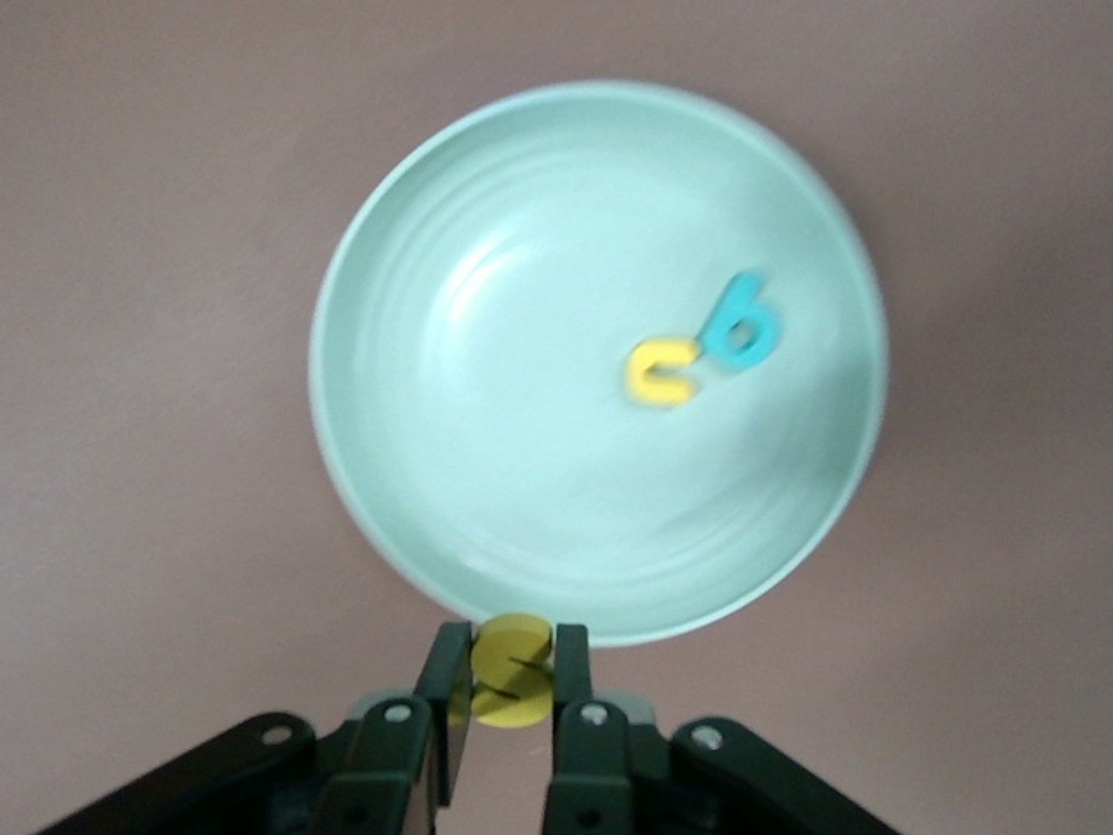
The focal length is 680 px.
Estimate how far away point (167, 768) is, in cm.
10.2
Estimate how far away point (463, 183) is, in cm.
23.4
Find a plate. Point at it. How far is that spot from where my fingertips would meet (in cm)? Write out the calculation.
Where the fingertips would meet: pixel (516, 665), depth ≈ 16.4 cm
Plate: pixel (581, 225), depth ≈ 24.2 cm
Forward = object depth - fingertip depth = 24.2 - 16.4 = 7.8 cm
Right of the fingertips ≈ 1.8 cm
Down from the fingertips ≈ -13.0 cm
Distance = √(forward² + right² + down²) = √(7.8² + 1.8² + (-13.0)²) = 15.3 cm
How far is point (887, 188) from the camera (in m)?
0.234
